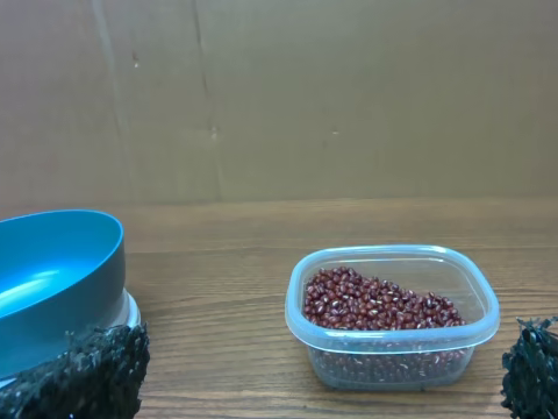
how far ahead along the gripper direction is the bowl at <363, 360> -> Roughly 0.126 meters
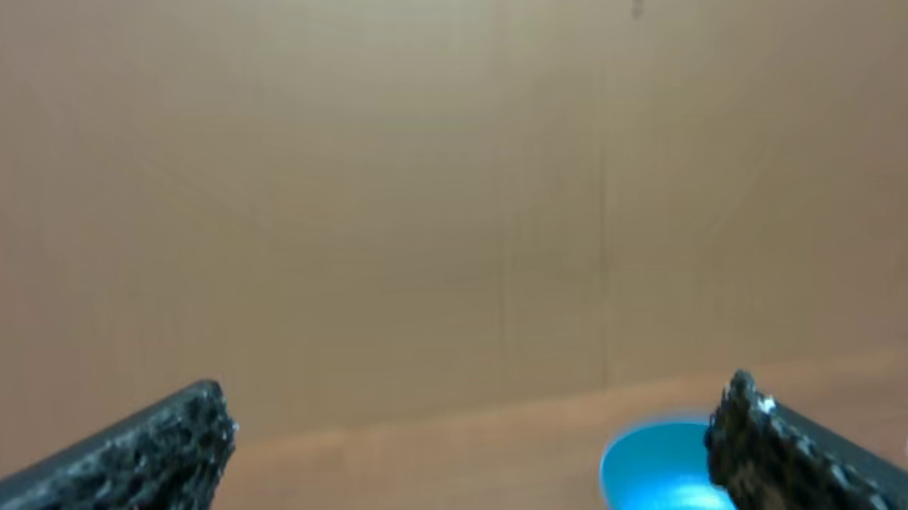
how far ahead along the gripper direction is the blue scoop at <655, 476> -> Roughly 0.238 meters
